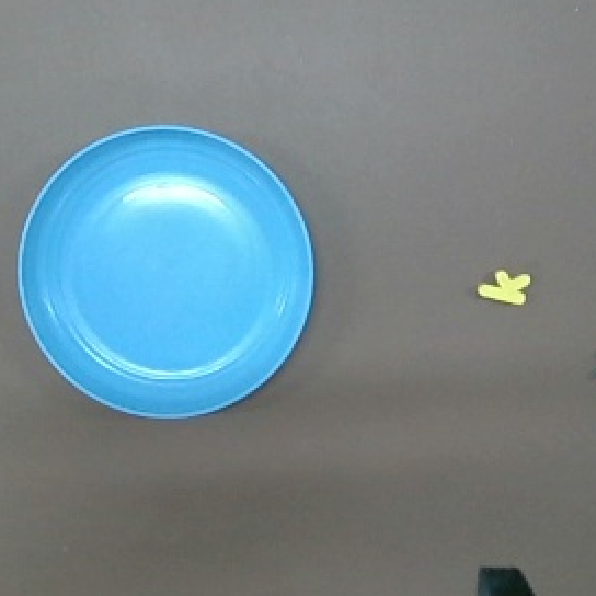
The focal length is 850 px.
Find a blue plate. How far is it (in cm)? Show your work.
Pixel: (167, 261)
Edges: (20, 272), (312, 272)
Size in pixels = 312 - 20 = 292 px
True size ~ 19.5 cm
Distance = focal length * true size / size in pixels = 850 * 19.5 / 292 = 56.8 cm
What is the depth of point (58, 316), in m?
0.579
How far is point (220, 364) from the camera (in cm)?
58.8
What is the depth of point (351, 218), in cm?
59.4
